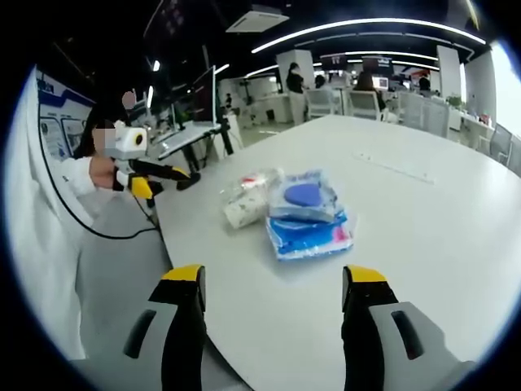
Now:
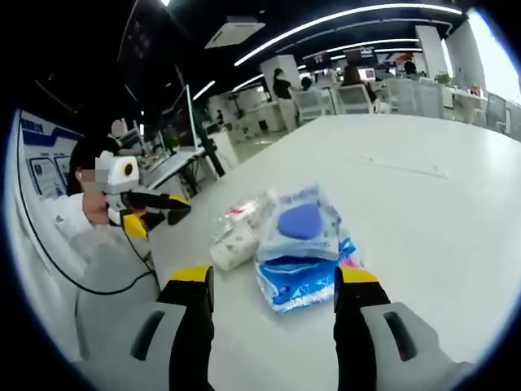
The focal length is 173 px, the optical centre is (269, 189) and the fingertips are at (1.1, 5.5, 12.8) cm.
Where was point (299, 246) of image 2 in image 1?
[302, 209]
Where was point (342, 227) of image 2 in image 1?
[338, 203]
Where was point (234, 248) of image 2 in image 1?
[246, 208]
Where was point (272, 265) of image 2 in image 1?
[280, 221]
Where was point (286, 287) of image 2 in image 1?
[289, 242]
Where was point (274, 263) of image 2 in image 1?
[282, 220]
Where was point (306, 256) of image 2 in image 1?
[308, 216]
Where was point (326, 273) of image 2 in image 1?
[322, 234]
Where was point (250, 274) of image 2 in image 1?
[256, 233]
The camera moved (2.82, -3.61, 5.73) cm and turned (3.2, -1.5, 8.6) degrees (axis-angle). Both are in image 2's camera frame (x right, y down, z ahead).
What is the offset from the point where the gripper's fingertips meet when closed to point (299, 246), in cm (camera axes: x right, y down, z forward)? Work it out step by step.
Same point in image 1: (302, 209)
Lens distortion: too large to triangulate
Depth ≈ 20.5 cm
Right of the camera ≈ 3.7 cm
Down from the camera ≈ 7.1 cm
From the fingertips = (right, down, depth) - fingertips = (3.7, 7.1, 20.5) - (1.1, 5.5, 12.8) = (2.6, 1.6, 7.7) cm
Is that point where the fingertips would close? no
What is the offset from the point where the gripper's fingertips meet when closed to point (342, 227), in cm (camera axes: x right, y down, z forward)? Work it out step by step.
Same point in image 1: (338, 203)
Lens distortion: too large to triangulate
Depth ≈ 24.7 cm
Right of the camera ≈ 11.2 cm
Down from the camera ≈ 5.9 cm
From the fingertips = (right, down, depth) - fingertips = (11.2, 5.9, 24.7) - (1.1, 5.5, 12.8) = (10.1, 0.4, 11.9) cm
Is that point where the fingertips would close? no
